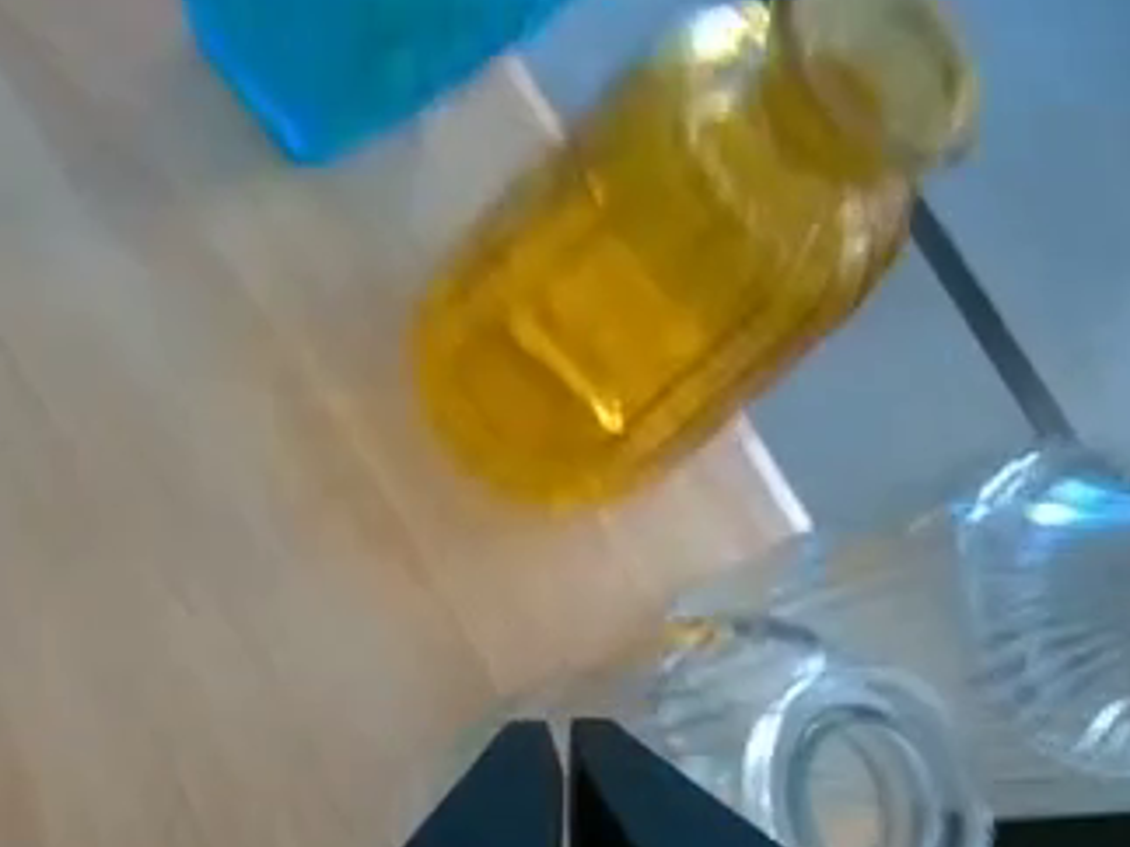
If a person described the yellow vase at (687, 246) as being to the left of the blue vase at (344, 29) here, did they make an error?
yes

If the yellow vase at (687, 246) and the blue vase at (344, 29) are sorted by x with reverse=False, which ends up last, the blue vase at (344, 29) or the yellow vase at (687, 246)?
the yellow vase

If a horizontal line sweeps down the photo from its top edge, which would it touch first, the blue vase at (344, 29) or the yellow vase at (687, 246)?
the blue vase

